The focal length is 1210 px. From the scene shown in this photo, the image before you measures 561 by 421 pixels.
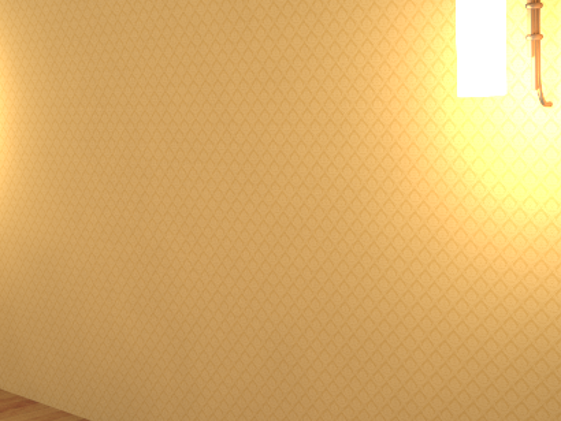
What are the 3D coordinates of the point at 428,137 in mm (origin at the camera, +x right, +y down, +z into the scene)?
(408, -201, 3439)

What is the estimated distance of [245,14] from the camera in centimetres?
393

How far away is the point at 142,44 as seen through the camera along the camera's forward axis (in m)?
4.36

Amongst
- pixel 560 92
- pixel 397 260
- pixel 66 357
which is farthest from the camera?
pixel 66 357

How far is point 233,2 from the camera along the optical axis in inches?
156

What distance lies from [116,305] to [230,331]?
686 mm

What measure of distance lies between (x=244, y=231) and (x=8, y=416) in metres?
1.64

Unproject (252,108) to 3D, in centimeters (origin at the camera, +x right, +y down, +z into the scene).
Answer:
(-9, -33, 397)

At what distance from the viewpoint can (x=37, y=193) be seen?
5.03 m

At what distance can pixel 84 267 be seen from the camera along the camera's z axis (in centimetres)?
484

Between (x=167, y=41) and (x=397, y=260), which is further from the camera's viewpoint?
(x=167, y=41)

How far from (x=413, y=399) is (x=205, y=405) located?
101 cm

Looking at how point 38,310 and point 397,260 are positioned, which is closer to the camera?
point 397,260

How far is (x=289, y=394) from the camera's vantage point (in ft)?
13.1

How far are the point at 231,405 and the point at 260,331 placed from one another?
0.34 meters

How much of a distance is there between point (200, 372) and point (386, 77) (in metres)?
1.40

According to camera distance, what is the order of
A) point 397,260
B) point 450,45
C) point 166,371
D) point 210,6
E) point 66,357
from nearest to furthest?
point 450,45 < point 397,260 < point 210,6 < point 166,371 < point 66,357

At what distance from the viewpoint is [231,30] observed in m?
3.99

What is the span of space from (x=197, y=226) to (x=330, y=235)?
0.66 m

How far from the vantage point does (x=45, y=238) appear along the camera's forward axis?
5028 millimetres

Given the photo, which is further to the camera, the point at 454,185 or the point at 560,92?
the point at 454,185

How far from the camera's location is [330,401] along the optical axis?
3.86m

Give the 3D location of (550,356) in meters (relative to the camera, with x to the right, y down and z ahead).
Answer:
(0.70, 0.38, 3.22)
